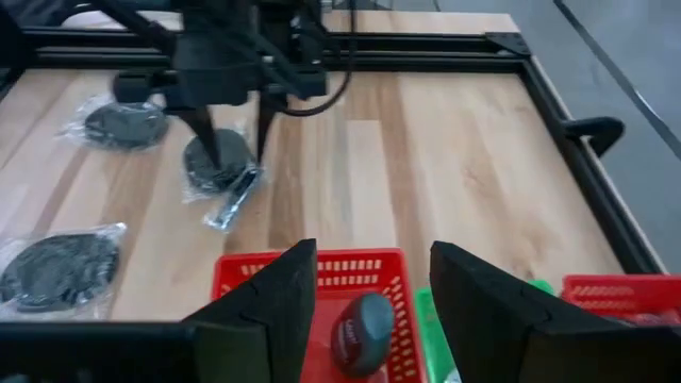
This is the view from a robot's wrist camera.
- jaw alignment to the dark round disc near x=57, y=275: 27 centimetres left, then 12 centimetres down
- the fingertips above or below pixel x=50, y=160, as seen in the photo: below
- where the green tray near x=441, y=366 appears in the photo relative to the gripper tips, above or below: below
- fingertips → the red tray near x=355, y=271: 20 centimetres
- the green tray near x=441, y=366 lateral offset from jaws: 7 centimetres right
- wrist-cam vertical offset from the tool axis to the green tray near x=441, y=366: 18 centimetres down
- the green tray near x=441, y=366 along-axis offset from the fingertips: 12 centimetres
